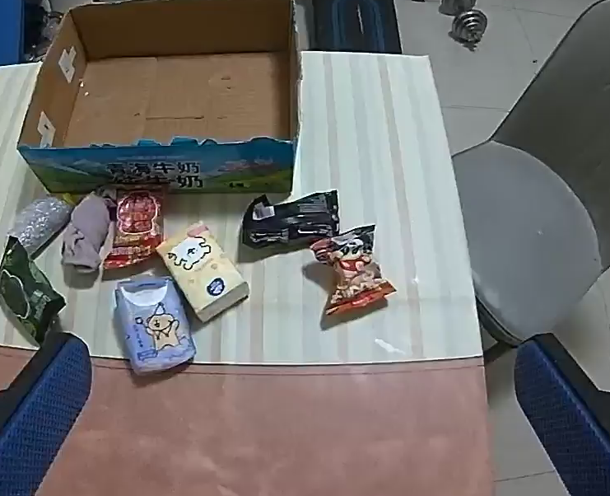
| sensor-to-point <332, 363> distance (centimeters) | 54 |
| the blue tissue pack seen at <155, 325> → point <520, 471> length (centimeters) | 105 |
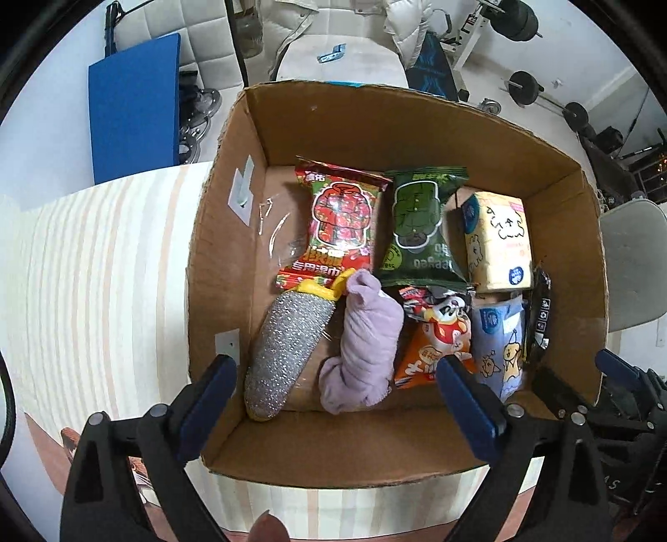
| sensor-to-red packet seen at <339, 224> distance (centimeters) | 19 |
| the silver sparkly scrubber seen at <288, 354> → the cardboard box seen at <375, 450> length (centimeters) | 9 |
